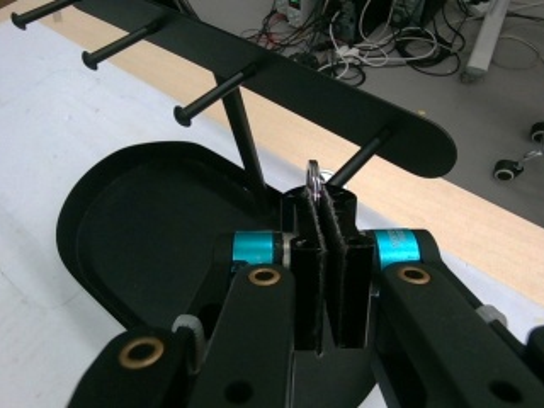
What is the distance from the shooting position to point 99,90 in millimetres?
452

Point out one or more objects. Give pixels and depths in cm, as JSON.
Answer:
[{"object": "black peg rack", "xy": [274, 80], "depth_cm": 15.8}]

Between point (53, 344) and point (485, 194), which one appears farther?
point (485, 194)

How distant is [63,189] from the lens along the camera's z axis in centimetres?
37.1

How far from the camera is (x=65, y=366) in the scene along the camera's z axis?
27.8 centimetres

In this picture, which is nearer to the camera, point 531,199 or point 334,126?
point 334,126

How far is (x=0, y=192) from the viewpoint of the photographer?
375 millimetres

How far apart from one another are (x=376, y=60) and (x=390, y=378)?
1.59 m

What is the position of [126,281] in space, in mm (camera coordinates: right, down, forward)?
(-122, 65, 311)

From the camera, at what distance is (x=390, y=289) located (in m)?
0.07

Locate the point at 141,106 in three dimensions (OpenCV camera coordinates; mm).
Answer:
(-151, -114, 431)

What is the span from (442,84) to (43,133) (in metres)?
1.43

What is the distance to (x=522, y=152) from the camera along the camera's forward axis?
4.030 feet

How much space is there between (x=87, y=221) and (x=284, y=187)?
7.36 inches

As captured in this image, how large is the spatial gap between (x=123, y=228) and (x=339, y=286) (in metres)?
0.30

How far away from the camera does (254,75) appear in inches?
6.42

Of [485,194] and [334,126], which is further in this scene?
[485,194]

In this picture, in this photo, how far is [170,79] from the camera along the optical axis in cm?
46.3
